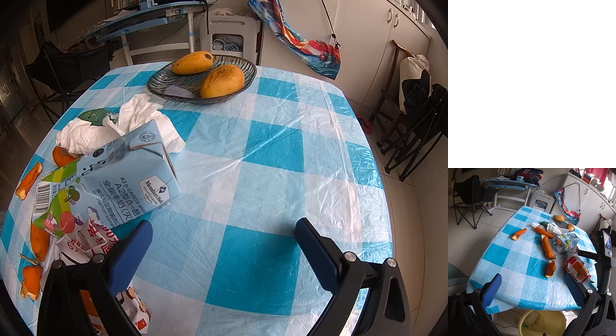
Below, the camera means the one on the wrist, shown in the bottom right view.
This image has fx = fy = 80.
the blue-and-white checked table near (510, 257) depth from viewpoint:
19.2 centimetres
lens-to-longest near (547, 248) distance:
22.7 centimetres
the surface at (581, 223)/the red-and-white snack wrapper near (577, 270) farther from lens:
The surface at (581, 223)
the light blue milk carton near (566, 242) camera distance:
24.0 centimetres
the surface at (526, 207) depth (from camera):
43.2 centimetres
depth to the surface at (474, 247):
64.0 centimetres
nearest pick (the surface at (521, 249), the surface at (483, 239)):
The surface at (521, 249)
